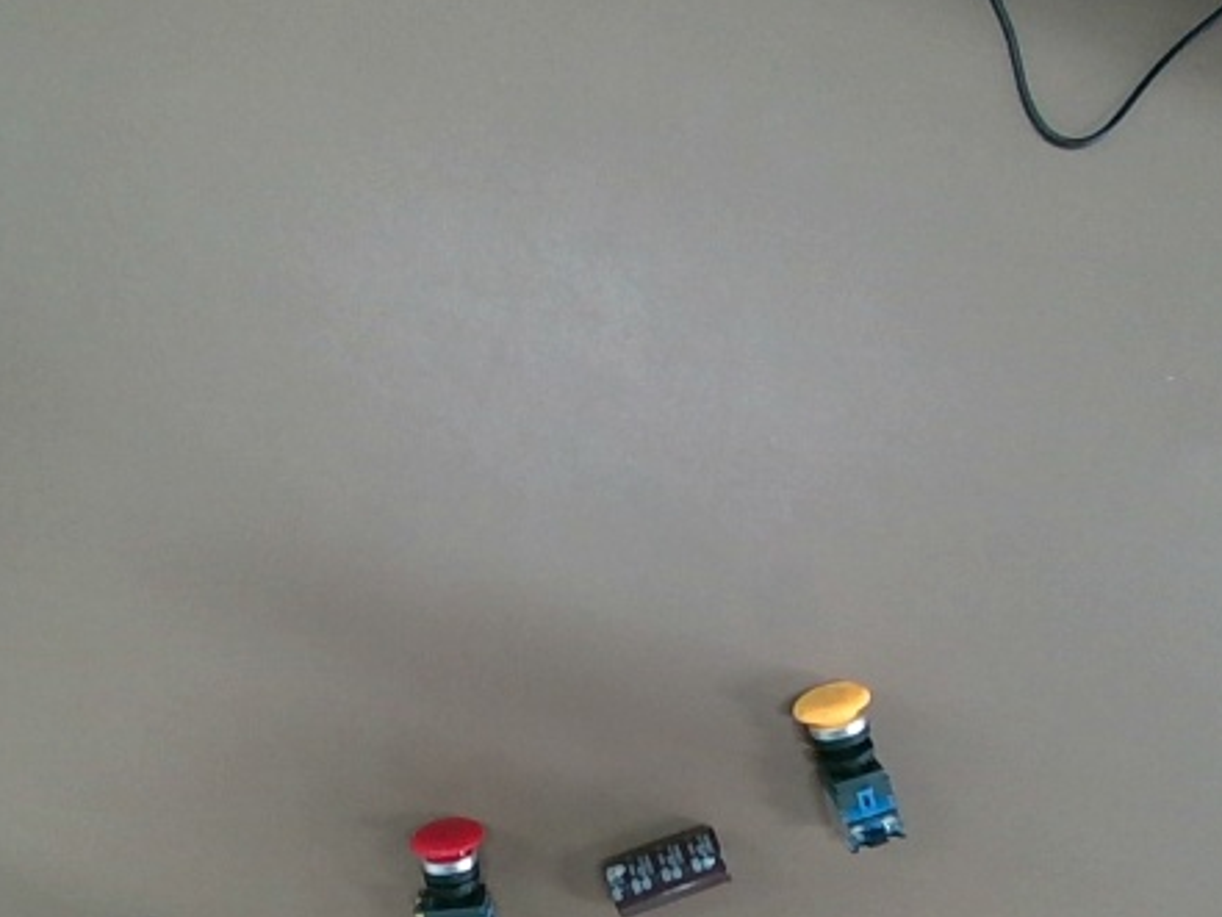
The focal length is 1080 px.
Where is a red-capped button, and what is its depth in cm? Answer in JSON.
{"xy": [453, 885], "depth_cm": 55.1}
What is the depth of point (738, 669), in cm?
56.3
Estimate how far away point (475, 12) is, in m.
0.532
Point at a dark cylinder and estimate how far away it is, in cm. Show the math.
Position in the image: (666, 874)
Edge pixels: (608, 889), (721, 849)
Size in pixels = sqrt((721 - 608)^2 + (889 - 849)^2) = 120 px
Real size: about 6.2 cm
Depth = focal length * real size / size in pixels = 1080 * 6.2 / 120 = 55.8 cm
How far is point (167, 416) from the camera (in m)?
0.552
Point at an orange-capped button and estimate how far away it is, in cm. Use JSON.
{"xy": [846, 746], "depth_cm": 53.5}
